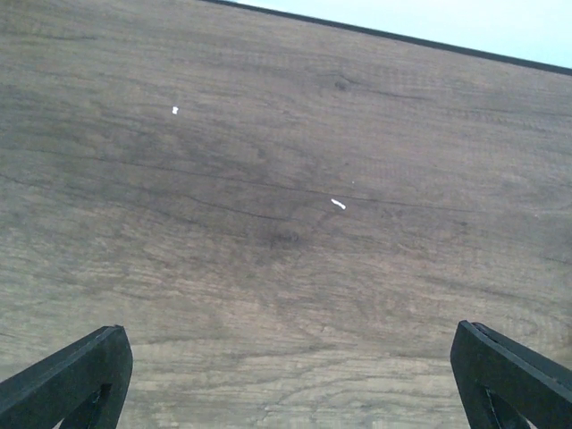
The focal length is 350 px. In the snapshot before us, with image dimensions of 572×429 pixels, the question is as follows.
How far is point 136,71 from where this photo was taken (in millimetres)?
355

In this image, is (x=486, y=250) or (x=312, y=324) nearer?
(x=312, y=324)

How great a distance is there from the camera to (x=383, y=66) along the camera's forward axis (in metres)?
0.406

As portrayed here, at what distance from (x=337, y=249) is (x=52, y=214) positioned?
0.239 meters

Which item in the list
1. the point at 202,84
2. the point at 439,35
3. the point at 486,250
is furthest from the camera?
the point at 439,35

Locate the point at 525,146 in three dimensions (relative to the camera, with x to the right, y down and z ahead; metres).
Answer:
(0.262, -0.080, 0.386)

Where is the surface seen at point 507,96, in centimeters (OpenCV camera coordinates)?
(26.0, -14.4, 41.4)

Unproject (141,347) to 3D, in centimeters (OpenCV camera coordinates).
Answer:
(-10.8, 9.5, 25.4)

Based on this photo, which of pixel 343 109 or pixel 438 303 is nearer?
pixel 438 303

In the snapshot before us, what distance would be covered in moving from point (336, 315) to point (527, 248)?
0.203 meters

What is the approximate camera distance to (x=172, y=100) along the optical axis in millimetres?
346

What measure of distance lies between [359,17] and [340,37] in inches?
2.02

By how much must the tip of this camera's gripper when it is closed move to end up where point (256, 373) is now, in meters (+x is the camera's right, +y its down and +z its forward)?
(-0.025, 0.080, 0.163)

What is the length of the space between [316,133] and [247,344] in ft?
0.690

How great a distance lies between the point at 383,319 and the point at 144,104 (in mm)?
298

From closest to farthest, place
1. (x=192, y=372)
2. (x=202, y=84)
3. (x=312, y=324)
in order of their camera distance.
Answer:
1. (x=192, y=372)
2. (x=312, y=324)
3. (x=202, y=84)

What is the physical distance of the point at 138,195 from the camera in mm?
301

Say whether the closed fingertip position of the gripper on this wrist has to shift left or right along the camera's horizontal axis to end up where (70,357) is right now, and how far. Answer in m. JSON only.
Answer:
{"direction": "left", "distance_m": 0.046}

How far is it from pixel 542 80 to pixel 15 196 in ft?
1.915

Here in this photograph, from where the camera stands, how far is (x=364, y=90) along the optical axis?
386 millimetres

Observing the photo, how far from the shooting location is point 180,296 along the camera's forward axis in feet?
0.894

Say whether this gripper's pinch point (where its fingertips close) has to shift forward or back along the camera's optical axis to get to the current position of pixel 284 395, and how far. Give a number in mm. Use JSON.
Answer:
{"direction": "forward", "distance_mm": 159}

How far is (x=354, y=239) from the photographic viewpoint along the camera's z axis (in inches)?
12.30

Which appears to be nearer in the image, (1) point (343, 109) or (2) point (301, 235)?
(2) point (301, 235)

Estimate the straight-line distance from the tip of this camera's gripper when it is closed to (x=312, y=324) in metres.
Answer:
0.190

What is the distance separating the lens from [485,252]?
325 mm

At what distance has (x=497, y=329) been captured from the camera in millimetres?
297
